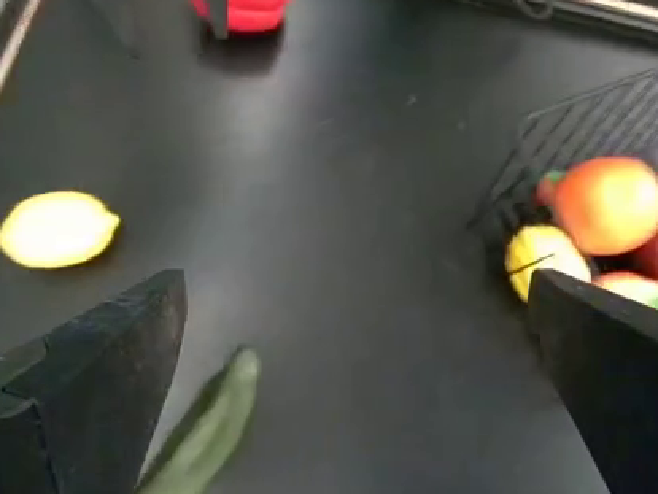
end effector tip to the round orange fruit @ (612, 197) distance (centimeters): 32.1
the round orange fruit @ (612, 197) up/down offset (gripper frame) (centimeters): 6.3 down
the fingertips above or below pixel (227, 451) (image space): above
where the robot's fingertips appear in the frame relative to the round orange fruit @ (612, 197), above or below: below
